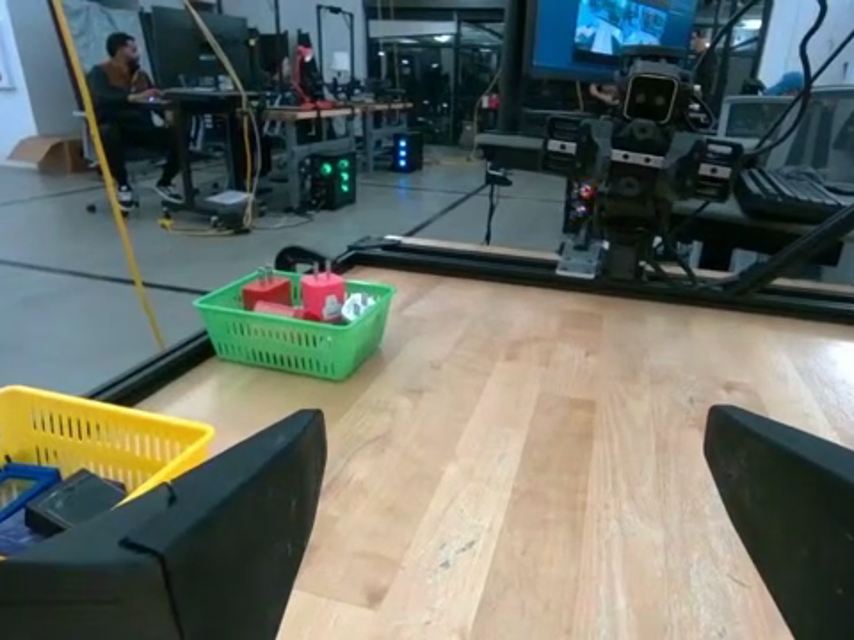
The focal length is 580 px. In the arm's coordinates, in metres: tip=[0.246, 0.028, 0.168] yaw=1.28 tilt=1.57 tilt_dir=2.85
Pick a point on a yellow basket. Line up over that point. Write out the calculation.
Yellow basket: at (25, 425)
Going straight down, the gripper lands: below the image
Gap right in the image ≈ -0.276 m
Gap up in the image ≈ 0.215 m
Image right, in the arm's axes = (cos(yaw), sin(yaw)) = (cos(1.28), sin(1.28)) = (0.287, 0.958)
Image up, in the arm's axes = (-sin(yaw), cos(yaw)) = (-0.958, 0.287)
Move = gap right × image right + gap up × image up = -0.276 × (0.287, 0.958) + 0.215 × (-0.958, 0.287) = (-0.285, -0.203) m
Target = tip + move = (0.246, 0.028) + (-0.285, -0.203) = (-0.039, -0.175) m
Length of the move = √((-0.285)² + (-0.203)²) = 0.350 m
Lined up before the move (within 0.02 m)? 0.350 ≥ 0.02, so no
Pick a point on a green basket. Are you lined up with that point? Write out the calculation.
Green basket: at (267, 340)
Going straight down, the gripper lands: below the image
Gap right in the image ≈ -0.173 m
Gap up in the image ≈ 0.368 m
Image right, in the arm's axes = (cos(yaw), sin(yaw)) = (cos(1.28), sin(1.28)) = (0.287, 0.958)
Image up, in the arm's axes = (-sin(yaw), cos(yaw)) = (-0.958, 0.287)
Move = gap right × image right + gap up × image up = -0.173 × (0.287, 0.958) + 0.368 × (-0.958, 0.287) = (-0.402, -0.060) m
Target = tip + move = (0.246, 0.028) + (-0.402, -0.060) = (-0.156, -0.032) m
Length of the move = √((-0.402)² + (-0.060)²) = 0.406 m
Lined up (within 0.02 m)? 0.406 ≥ 0.02, so no
